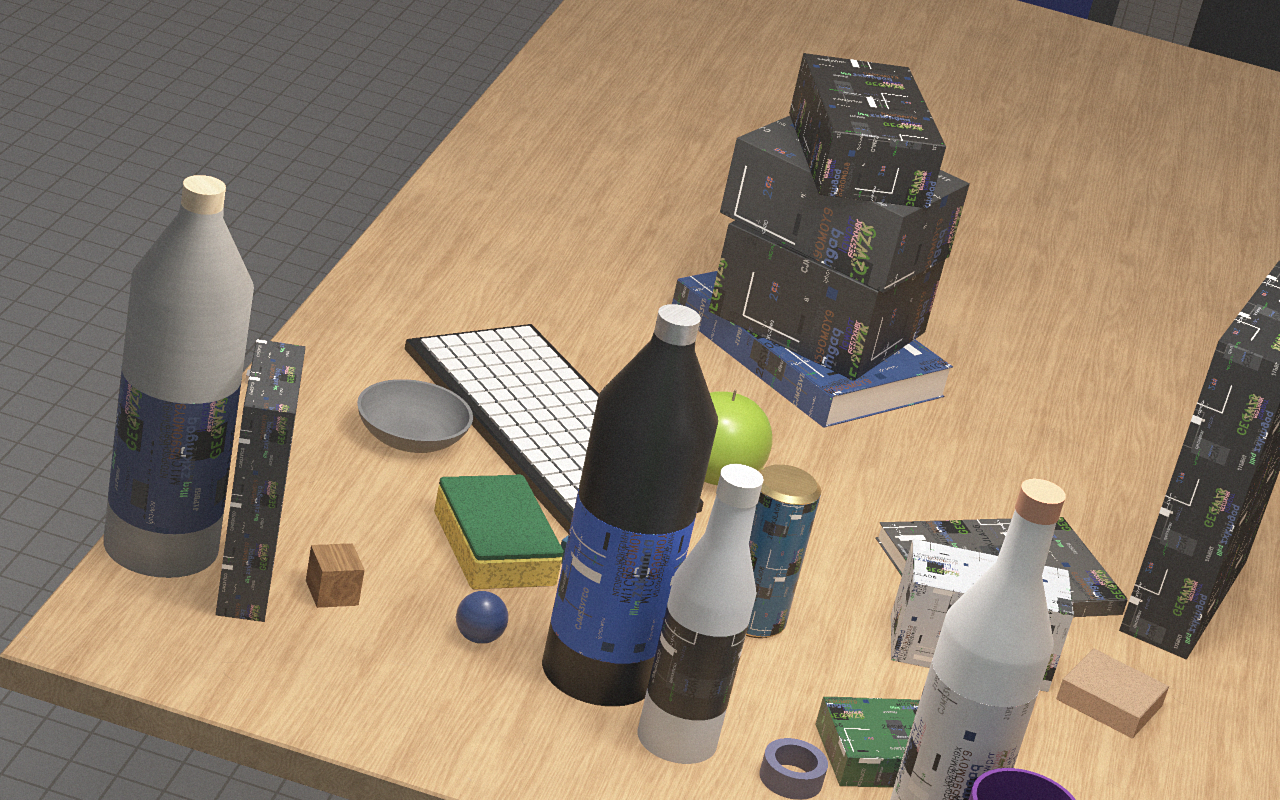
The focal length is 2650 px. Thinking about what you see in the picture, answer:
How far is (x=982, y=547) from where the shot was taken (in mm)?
2236

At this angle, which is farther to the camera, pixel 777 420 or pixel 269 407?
pixel 777 420

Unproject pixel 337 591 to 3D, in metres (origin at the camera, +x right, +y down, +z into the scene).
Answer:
(-0.229, 0.145, 2.007)

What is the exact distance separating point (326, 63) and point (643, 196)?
1734 millimetres

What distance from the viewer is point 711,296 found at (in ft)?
8.199

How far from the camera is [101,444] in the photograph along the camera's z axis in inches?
128.11

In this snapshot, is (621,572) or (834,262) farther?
(834,262)

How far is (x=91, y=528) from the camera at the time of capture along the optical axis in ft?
10.162

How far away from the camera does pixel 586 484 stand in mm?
1906

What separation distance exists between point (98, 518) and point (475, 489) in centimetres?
111.1

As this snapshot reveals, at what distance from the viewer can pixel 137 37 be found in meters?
4.302

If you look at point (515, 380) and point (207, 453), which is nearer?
point (207, 453)

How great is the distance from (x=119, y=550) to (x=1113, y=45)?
70.53 inches

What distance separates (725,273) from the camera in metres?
2.446

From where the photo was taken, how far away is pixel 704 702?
1903 mm

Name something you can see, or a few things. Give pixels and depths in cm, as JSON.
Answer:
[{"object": "sponge", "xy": [498, 531], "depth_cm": 208.4}, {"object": "box", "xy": [865, 737], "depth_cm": 195.2}]

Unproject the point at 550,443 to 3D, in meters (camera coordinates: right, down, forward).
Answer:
(-0.076, 0.037, 2.247)

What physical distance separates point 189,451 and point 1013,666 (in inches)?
24.48
